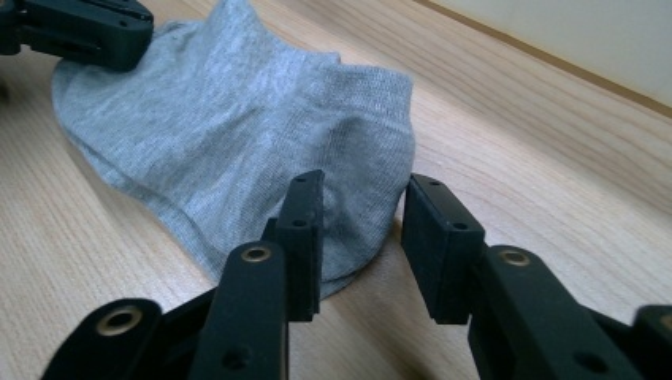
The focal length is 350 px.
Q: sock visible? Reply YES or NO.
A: YES.
